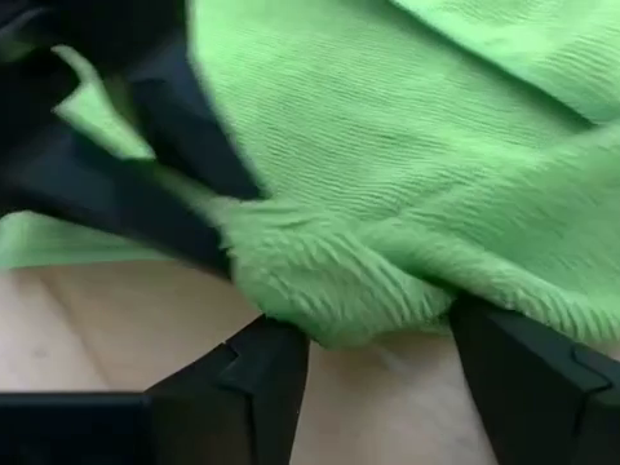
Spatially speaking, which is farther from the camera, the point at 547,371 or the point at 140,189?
the point at 140,189

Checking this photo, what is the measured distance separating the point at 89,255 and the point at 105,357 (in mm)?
37

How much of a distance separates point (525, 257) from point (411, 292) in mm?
32

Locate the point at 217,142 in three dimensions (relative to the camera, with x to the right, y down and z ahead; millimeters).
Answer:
(-22, -22, 105)

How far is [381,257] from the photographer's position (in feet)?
0.314

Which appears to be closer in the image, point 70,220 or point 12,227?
point 70,220

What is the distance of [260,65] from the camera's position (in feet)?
0.531

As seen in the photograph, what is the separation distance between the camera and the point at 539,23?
13.5cm

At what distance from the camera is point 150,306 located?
0.132 metres

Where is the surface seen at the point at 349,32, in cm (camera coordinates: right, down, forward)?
(1.5, -7.7, 16.0)

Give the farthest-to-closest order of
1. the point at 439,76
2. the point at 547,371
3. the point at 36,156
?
the point at 439,76 → the point at 36,156 → the point at 547,371

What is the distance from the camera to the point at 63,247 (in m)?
0.146

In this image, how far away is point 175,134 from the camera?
10.1cm

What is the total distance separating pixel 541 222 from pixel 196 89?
0.299 ft

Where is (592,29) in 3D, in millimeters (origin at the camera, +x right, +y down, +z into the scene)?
(87, -62, 121)

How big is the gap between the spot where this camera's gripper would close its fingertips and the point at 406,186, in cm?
3.4

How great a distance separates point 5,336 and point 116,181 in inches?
3.42

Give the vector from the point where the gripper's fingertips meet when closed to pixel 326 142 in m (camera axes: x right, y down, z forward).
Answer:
(-0.014, -0.048, 0.028)

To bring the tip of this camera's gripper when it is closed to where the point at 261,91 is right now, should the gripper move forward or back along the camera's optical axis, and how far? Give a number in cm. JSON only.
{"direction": "forward", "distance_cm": 4.7}

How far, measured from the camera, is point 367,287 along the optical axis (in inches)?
3.64

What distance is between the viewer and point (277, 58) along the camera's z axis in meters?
0.162

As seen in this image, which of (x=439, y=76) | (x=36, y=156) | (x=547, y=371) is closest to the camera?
(x=547, y=371)

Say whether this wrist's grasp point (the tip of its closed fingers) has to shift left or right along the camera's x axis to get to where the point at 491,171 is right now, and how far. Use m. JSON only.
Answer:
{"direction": "right", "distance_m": 0.030}

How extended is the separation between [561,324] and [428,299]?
0.030 m

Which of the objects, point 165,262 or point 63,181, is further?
point 165,262

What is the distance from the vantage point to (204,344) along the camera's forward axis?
0.394 ft

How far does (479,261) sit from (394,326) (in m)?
0.025
